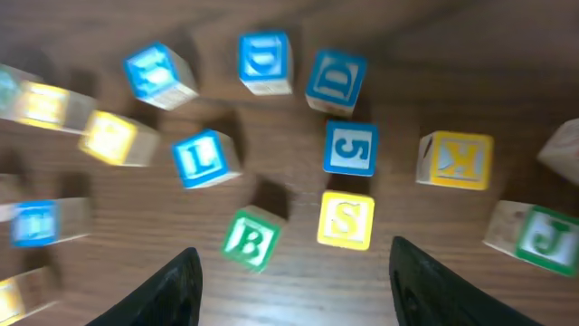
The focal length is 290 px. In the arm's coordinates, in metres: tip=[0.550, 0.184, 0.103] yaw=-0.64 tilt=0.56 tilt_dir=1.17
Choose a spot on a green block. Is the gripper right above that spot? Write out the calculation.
Green block: pixel (251, 236)
Spot straight below the gripper: (310, 229)
Offset right in the image ≈ -0.034 m
Offset up in the image ≈ -0.001 m
Image right, in the arm's axes = (cos(yaw), sin(yaw)) = (cos(-0.64), sin(-0.64)) = (0.802, -0.597)
Image up, in the arm's axes = (-sin(yaw), cos(yaw)) = (0.597, 0.802)
Move = offset right · image right + offset up · image up = -0.034 · (0.802, -0.597) + (-0.001) · (0.597, 0.802) = (-0.028, 0.019) m
Goal = tip + move = (0.550, 0.184) + (-0.028, 0.019) = (0.522, 0.203) m
Distance to move = √((-0.028)² + 0.019²) = 0.034 m
Lined up (within 0.02 m)? 0.034 ≥ 0.02, so no
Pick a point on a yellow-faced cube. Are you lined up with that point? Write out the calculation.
Yellow-faced cube: pixel (346, 215)
Spot straight below the gripper: (310, 229)
Offset right in the image ≈ 0.024 m
Offset up in the image ≈ 0.012 m
Image right, in the arm's axes = (cos(yaw), sin(yaw)) = (cos(-0.64), sin(-0.64)) = (0.802, -0.597)
Image up, in the arm's axes = (-sin(yaw), cos(yaw)) = (0.597, 0.802)
Move = offset right · image right + offset up · image up = 0.024 · (0.802, -0.597) + 0.012 · (0.597, 0.802) = (0.026, -0.005) m
Goal = tip + move = (0.550, 0.184) + (0.026, -0.005) = (0.576, 0.179) m
Distance to move = √(0.026² + (-0.005)²) = 0.026 m
Lined up (within 0.02 m)? 0.026 ≥ 0.02, so no
